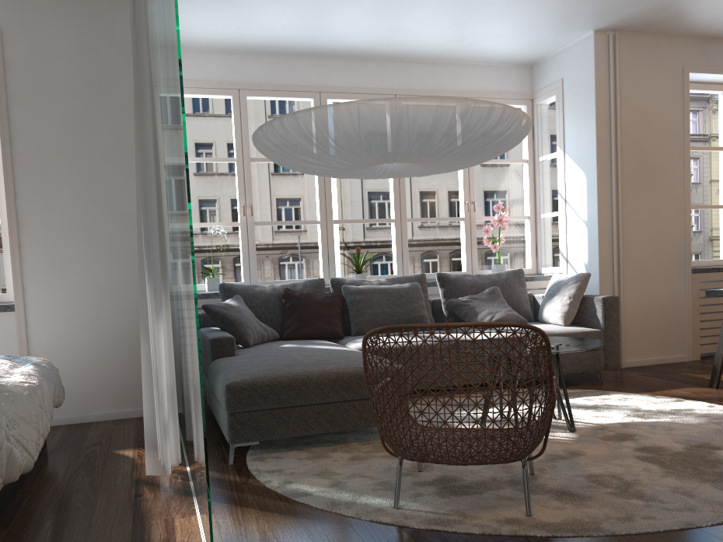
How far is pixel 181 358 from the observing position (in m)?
3.16

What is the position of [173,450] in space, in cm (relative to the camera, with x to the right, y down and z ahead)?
(-87, 83, 312)

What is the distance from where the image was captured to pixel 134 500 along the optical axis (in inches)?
111

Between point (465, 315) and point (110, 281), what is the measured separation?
8.68 ft

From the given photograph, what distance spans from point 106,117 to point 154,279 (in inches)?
82.6

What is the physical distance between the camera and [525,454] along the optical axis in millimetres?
2391

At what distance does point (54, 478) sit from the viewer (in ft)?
10.5

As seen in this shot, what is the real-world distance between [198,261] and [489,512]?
197 ft

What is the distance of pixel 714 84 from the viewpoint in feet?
21.1

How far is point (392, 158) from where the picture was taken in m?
3.39

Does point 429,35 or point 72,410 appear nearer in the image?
point 72,410

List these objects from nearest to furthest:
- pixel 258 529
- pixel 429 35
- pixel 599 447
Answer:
pixel 258 529 → pixel 599 447 → pixel 429 35

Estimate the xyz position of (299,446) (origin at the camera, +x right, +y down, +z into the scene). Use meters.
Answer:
(-0.33, 0.92, 3.56)

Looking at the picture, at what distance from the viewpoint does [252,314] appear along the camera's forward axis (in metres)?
4.95

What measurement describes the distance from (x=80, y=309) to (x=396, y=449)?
289 centimetres

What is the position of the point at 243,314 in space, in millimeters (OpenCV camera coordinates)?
(-824, 307, 4811)

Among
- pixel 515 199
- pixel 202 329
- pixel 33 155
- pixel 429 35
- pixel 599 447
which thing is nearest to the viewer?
pixel 599 447

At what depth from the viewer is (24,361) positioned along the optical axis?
3.62 metres

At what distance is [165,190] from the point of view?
3.70 m

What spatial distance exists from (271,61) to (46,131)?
2080mm

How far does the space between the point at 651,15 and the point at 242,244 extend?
3.70m

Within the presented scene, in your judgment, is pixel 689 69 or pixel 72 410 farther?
pixel 689 69

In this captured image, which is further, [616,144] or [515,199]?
[515,199]
